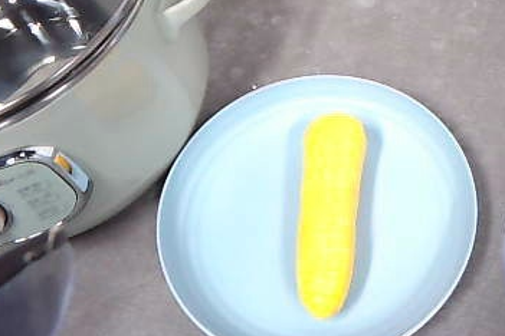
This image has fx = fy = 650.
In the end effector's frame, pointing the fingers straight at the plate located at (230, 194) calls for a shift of 4 centimetres left and 13 centimetres down.
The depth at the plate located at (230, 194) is 44 centimetres.
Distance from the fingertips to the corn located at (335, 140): 28 centimetres.
